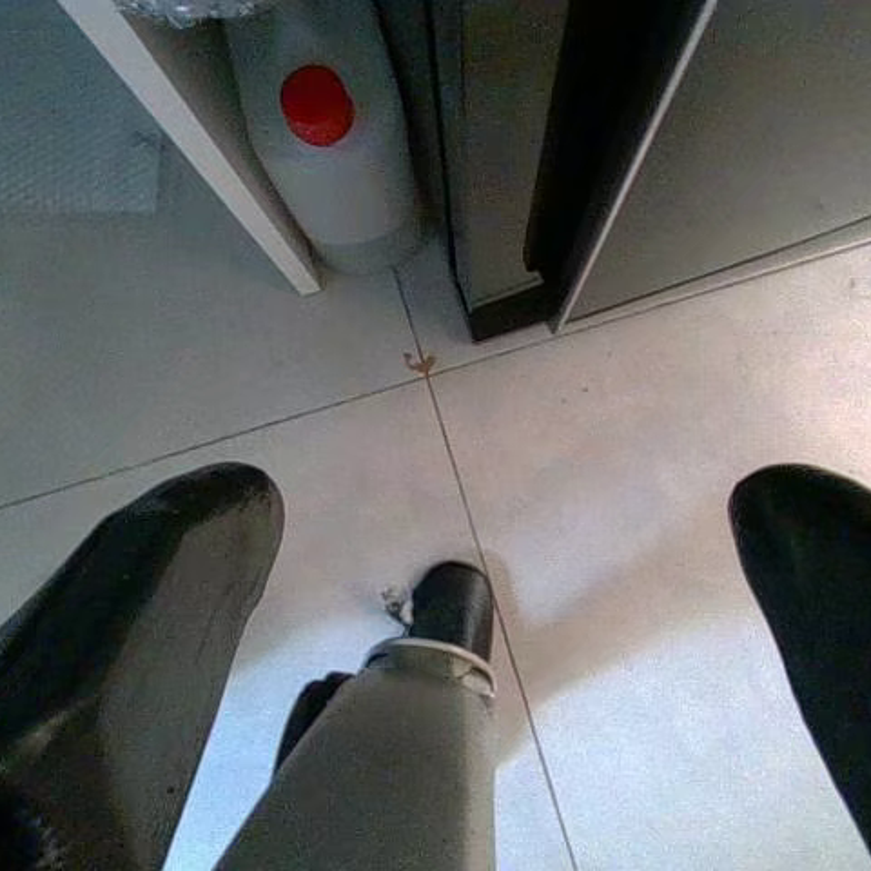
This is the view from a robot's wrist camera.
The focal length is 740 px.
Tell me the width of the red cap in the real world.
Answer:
4.3 centimetres
